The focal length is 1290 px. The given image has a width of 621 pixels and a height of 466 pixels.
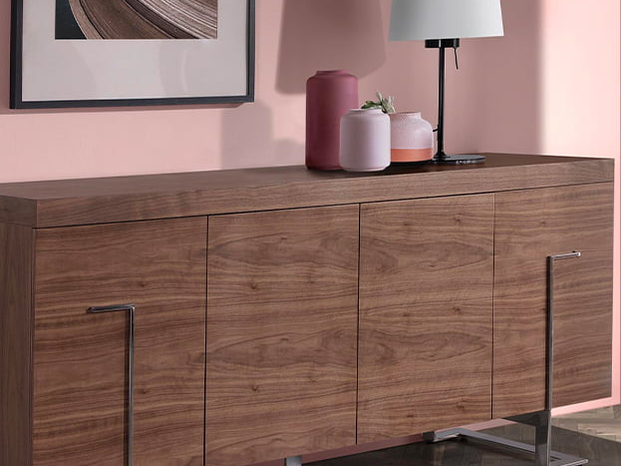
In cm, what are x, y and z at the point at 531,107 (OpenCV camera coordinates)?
(73, -41, 421)

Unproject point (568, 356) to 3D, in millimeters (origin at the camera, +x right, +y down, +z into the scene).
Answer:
(738, 354, 3672)

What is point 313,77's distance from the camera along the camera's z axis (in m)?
3.50

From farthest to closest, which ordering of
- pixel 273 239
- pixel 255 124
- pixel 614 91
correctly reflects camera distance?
1. pixel 614 91
2. pixel 255 124
3. pixel 273 239

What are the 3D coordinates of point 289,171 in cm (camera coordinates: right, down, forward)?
(-6, -17, 346)

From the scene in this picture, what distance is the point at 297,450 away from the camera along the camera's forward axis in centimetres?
316

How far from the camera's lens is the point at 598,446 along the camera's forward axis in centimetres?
395

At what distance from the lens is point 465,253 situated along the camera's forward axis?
3.40 metres

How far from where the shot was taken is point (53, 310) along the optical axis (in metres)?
2.74

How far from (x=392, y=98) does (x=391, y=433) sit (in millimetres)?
941

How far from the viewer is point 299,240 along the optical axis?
308cm

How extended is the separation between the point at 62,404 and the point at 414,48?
5.57 feet

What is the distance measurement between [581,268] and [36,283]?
1.66m

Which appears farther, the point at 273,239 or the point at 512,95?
the point at 512,95

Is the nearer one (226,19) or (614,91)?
(226,19)

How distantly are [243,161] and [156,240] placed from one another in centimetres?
76

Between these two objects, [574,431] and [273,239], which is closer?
[273,239]

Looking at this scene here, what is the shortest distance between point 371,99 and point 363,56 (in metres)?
0.13

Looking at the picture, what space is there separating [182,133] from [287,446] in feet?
2.94

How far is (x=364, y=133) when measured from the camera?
3.31 m

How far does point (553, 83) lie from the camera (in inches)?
168

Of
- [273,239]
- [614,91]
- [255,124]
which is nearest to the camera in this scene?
[273,239]

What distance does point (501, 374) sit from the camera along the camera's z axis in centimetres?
352
